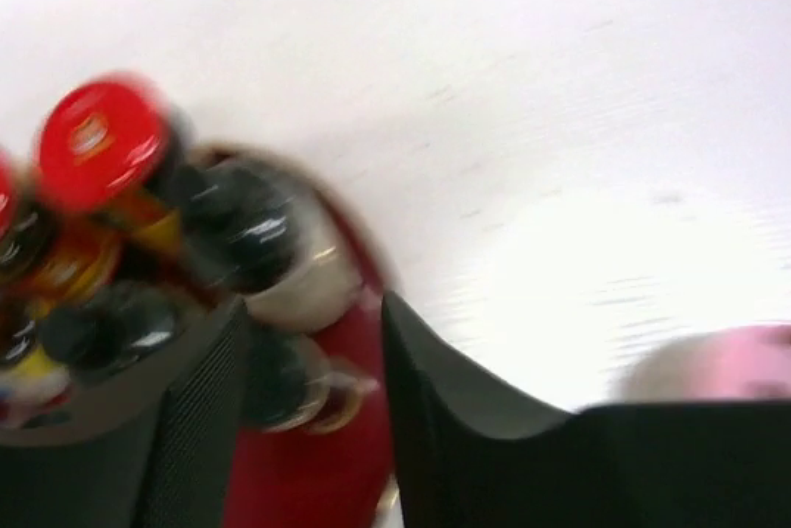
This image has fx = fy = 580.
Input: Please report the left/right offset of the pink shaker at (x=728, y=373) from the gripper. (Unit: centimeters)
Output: 13.7 right
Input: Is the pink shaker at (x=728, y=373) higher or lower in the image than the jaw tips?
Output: lower
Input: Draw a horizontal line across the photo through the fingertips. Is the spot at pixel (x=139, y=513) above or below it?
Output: below
